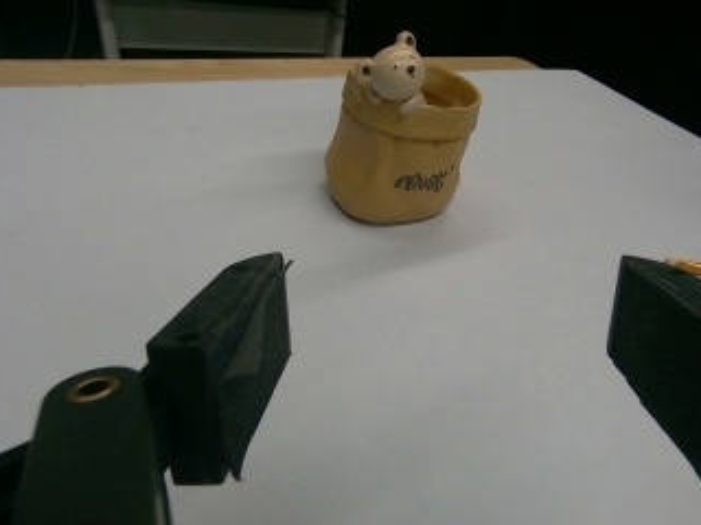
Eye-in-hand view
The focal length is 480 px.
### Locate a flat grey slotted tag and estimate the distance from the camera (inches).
not visible

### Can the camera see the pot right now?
yes

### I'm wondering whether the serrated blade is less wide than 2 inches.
serrated blade not visible

